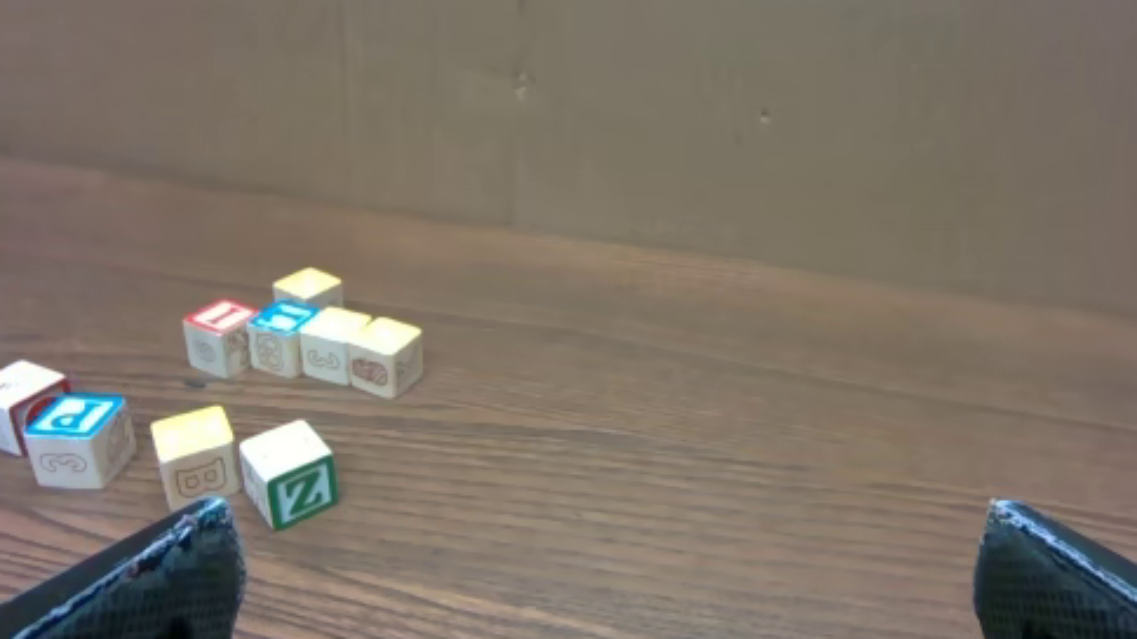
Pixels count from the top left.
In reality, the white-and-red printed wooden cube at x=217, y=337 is 3.3 cm wide.
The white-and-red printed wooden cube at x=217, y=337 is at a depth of 41.5 cm.
